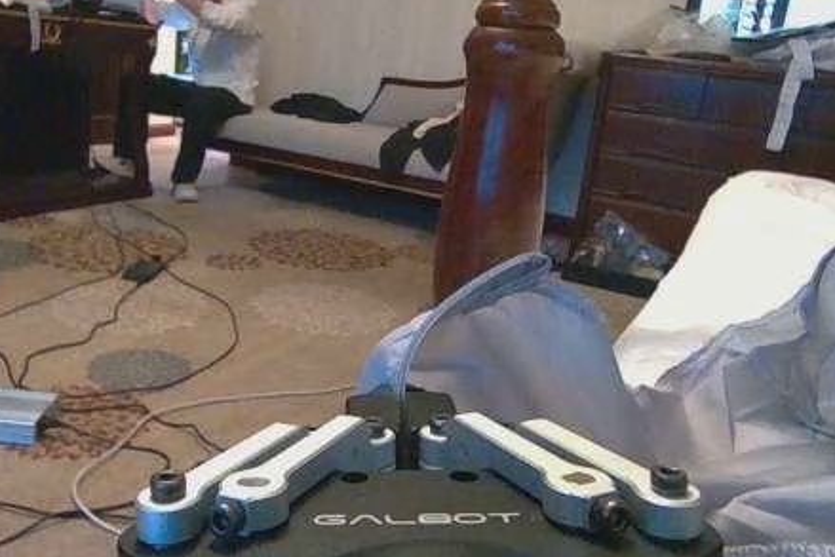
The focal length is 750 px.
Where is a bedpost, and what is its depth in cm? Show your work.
Pixel: (491, 219)
Opposite edges: (475, 29), (562, 41)
Size in the image = √((562 − 475)² + (41 − 29)²) = 88 px
Real size ≈ 7.9 cm
Depth = focal length × real size / size in the image = 750 × 7.9 / 88 = 67.3 cm
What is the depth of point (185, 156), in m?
3.529
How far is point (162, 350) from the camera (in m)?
1.915
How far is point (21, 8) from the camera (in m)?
2.724
